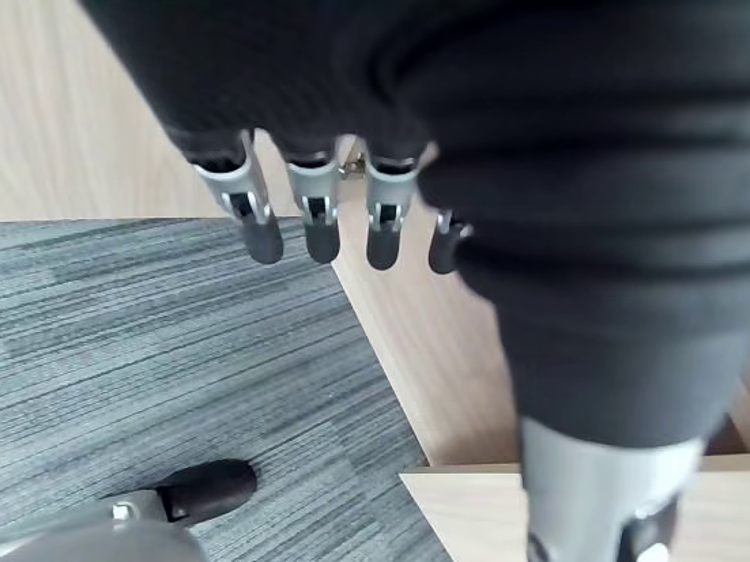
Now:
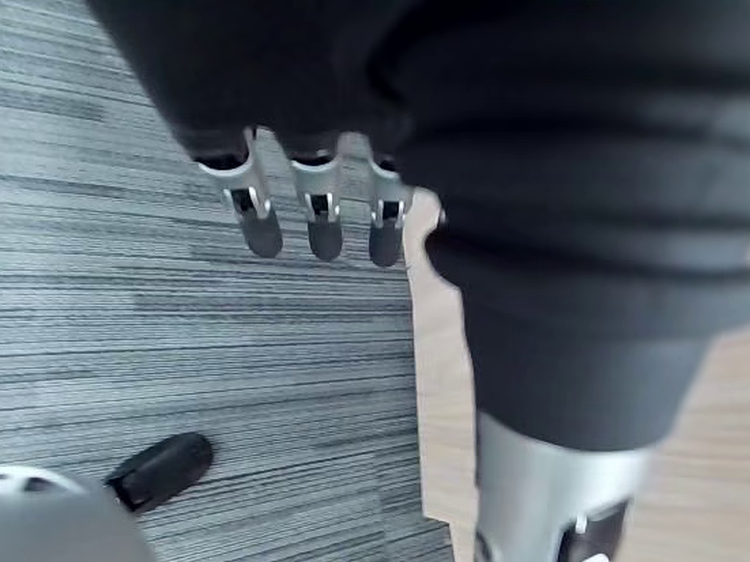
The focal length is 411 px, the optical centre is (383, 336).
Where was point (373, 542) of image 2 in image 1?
[356, 506]
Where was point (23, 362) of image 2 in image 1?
out of view
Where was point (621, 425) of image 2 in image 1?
on the gripper
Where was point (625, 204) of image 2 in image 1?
on the gripper
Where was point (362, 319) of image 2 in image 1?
[276, 288]
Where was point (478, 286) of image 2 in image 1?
on the gripper
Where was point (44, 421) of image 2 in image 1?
out of view
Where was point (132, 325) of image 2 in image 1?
[13, 374]
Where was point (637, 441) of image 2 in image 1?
on the gripper
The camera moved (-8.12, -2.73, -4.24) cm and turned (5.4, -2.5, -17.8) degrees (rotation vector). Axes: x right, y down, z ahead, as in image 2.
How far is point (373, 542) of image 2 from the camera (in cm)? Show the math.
In image 1: (356, 506)
Lens distortion: small
Without the rotation = (356, 506) rotated by (-5.4, 2.5, 17.8) degrees = (314, 537)
Parallax in x = 314 - 373 = -59 px
Pixels from centre = 314 - 383 = -69 px
Depth = (focal length * move right - pixels from centre * move ahead) / parallax = (411 * (-8.12) - (-69) * (-4.24)) / (-59) = (-3337.32 - 292.56) / (-59) = -3629.88 / (-59) = 61.5 cm
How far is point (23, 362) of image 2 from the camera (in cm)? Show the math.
In image 1: out of view, so can't triangulate
Depth by eye: about 48.1 cm
